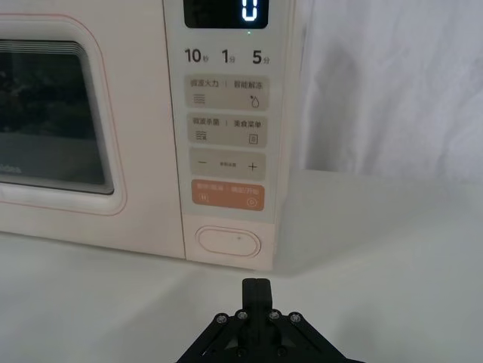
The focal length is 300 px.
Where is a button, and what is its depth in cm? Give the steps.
Location: (216, 240)
Endpoints: (196, 237), (261, 246)
Size in pixels = sqrt((261 - 196)^2 + (246 - 237)^2) = 66 px
True size: about 5.7 cm
Distance from the camera = focal length * true size / size in pixels = 300 * 5.7 / 66 = 25.9 cm
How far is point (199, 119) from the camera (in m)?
0.213
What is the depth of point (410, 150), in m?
0.526
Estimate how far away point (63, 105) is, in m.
0.236
